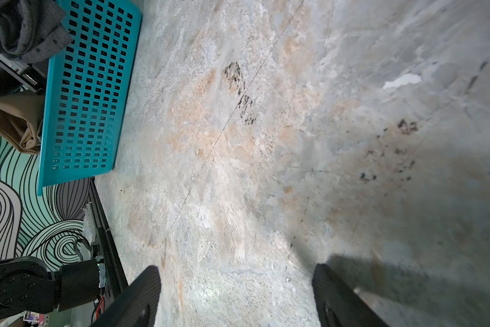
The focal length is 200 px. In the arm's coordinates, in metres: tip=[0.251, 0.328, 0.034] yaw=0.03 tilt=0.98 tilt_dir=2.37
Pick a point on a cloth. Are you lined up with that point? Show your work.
Cloth: pixel (16, 13)
Spot straight below the gripper: (269, 263)
Gap right in the picture ~ -0.251 m
Gap up in the picture ~ 0.236 m
Picture right, in the arm's axes = (cos(yaw), sin(yaw)) = (cos(0.03), sin(0.03)) = (1.000, 0.030)
Picture up, in the arm's axes = (-sin(yaw), cos(yaw)) = (-0.030, 1.000)
Move = gap right * picture right + gap up * picture up = -0.251 * (1.000, 0.030) + 0.236 * (-0.030, 1.000) = (-0.258, 0.228) m
Target = tip + move = (0.251, 0.328) + (-0.258, 0.228) = (-0.007, 0.556) m
Distance to move = sqrt((-0.258)**2 + 0.228**2) = 0.344 m
Lined up (within 0.02 m)? 0.344 >= 0.02, so no
